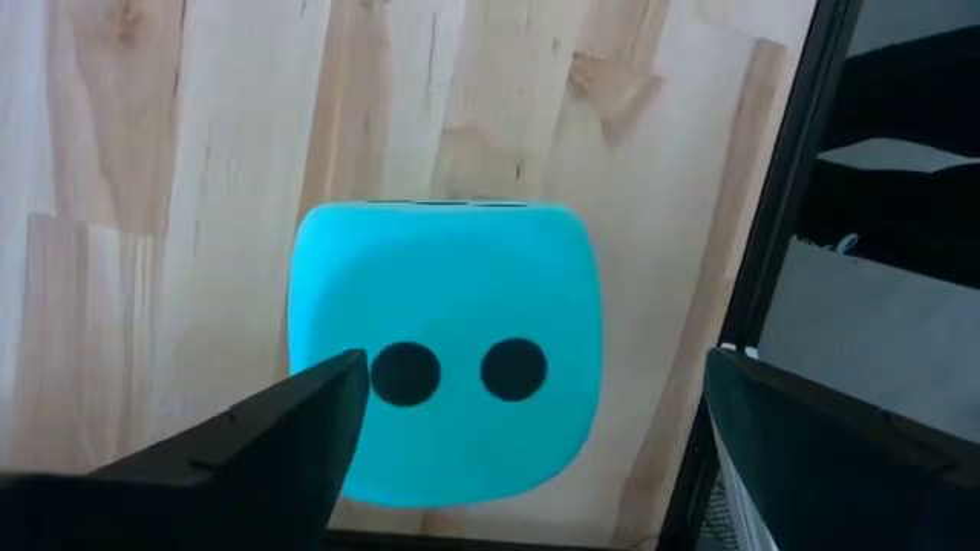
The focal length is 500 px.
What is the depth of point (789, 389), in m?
0.082
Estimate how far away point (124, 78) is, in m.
0.164
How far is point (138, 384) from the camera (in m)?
0.182
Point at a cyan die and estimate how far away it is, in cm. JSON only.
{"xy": [450, 285], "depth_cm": 11.8}
